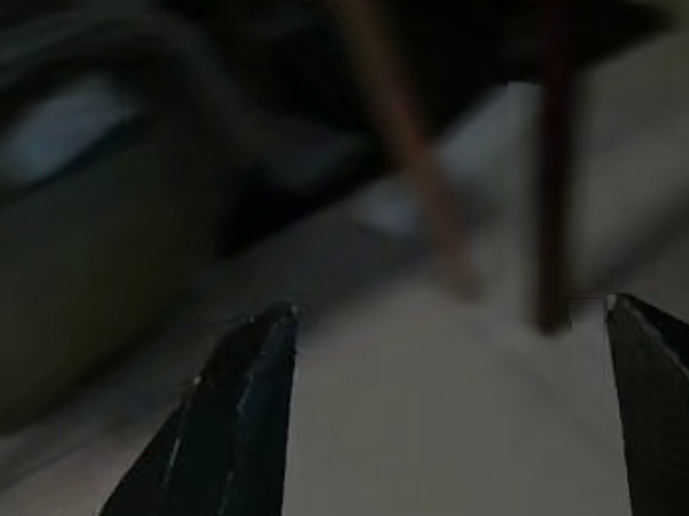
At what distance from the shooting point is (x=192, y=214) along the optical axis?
1.017 m

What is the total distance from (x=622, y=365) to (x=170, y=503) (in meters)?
0.062

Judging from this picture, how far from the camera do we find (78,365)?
1015mm

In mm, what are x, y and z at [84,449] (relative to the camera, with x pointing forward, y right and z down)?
(1013, -322, 237)

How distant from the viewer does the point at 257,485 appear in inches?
3.35

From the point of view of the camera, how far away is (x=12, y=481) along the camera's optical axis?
3.270 feet

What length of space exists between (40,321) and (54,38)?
0.321 metres

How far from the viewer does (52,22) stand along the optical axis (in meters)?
0.936

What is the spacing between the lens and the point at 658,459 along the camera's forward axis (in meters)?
0.091

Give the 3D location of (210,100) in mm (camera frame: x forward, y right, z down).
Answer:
(1026, -172, -203)

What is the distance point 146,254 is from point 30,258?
0.136m

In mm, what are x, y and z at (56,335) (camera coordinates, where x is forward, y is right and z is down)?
(945, -334, 89)

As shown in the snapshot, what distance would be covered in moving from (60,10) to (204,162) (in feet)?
0.819

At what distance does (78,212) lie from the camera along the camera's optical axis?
86.9 centimetres

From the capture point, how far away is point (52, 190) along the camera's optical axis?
0.846 meters

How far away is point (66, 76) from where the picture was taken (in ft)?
2.868
